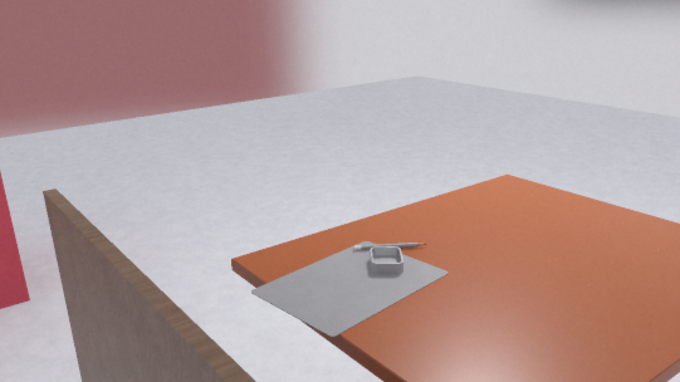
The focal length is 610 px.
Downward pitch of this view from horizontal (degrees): 19
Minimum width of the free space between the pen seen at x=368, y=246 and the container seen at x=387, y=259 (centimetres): 3.0
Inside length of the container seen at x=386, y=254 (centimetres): 7.0
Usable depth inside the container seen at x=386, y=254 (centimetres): 1.8
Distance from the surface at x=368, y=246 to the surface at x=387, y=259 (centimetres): 6.0
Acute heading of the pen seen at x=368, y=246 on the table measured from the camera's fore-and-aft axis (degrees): 84
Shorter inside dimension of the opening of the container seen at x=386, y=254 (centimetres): 5.3
